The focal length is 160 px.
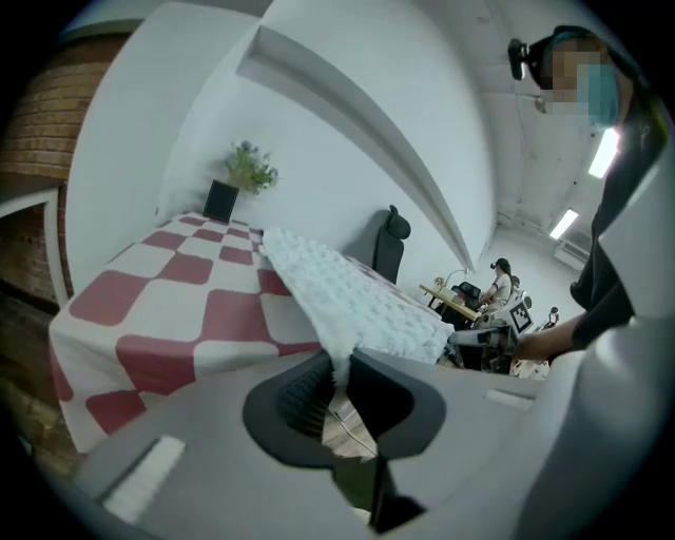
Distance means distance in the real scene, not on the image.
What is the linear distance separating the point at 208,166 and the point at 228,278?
59.9 cm

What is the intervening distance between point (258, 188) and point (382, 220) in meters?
0.805

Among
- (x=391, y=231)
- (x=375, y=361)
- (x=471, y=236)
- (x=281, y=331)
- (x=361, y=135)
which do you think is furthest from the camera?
(x=471, y=236)

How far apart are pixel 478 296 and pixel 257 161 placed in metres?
2.776

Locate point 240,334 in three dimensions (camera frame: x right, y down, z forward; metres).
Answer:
(-0.091, 0.062, 0.132)

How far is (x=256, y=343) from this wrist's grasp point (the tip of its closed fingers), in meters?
0.087

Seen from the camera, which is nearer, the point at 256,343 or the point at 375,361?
the point at 375,361

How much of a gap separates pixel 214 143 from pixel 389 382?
82.0 cm

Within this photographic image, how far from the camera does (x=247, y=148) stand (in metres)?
0.449

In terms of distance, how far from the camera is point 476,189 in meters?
1.476

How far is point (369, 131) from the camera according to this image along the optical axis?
718 millimetres

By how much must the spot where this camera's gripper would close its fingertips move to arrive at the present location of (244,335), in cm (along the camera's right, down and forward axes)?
(-9.5, 1.0, 2.3)

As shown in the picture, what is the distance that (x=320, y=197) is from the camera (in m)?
0.768

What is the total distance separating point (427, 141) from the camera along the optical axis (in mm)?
759

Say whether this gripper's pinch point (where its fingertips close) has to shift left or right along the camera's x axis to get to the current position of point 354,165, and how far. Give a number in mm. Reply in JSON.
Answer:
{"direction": "right", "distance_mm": 94}

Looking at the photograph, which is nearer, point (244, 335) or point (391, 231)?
point (244, 335)

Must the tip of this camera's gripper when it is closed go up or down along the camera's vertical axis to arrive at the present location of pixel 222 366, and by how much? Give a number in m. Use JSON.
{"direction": "down", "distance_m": 0.026}

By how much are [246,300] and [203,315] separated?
5.9cm

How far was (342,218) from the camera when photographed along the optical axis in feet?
2.931

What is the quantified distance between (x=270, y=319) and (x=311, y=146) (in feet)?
2.564

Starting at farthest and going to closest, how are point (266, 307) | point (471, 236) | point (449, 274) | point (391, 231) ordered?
point (449, 274) > point (471, 236) > point (391, 231) > point (266, 307)

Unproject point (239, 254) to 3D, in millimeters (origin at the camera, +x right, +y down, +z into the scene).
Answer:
(-196, -30, 295)

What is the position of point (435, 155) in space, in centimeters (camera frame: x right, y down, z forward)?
(67.6, -78.2, 84.8)

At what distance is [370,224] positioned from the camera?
1025mm

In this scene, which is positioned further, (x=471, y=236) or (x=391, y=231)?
(x=471, y=236)

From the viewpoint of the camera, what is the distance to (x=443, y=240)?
5.875ft

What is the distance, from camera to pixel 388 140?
2.508 feet
